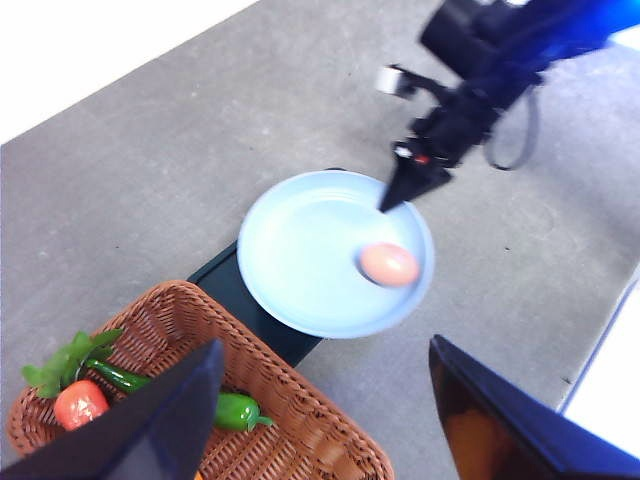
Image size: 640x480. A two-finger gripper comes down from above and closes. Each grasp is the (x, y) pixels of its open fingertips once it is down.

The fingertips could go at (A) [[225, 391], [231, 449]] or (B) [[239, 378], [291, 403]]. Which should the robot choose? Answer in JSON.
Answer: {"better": "A", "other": "misses"}

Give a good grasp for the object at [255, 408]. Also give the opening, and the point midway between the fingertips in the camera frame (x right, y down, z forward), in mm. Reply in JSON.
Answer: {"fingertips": [[242, 446], [257, 392]], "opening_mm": 48, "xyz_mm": [-77, 167, 426]}

